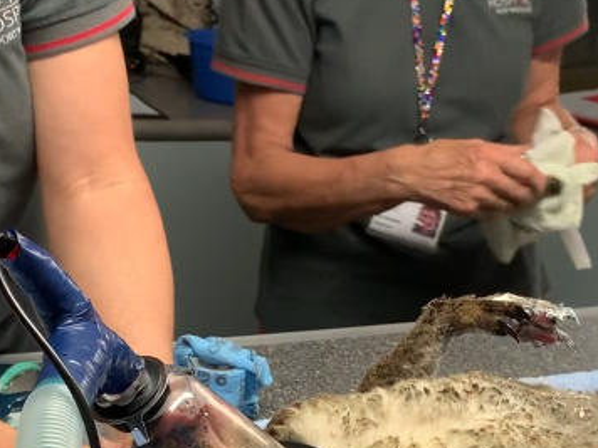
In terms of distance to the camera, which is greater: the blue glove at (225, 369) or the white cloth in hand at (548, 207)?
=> It would be the white cloth in hand.
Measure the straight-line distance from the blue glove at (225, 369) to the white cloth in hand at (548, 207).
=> About 0.437m, straight-line.
